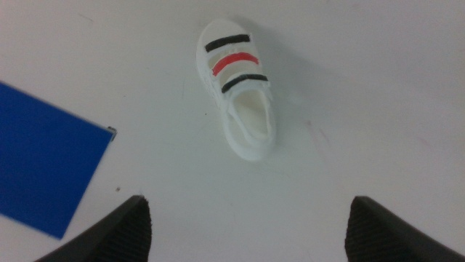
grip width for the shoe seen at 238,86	5.1 cm
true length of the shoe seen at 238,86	14.1 cm
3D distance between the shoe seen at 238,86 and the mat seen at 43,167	18.9 cm
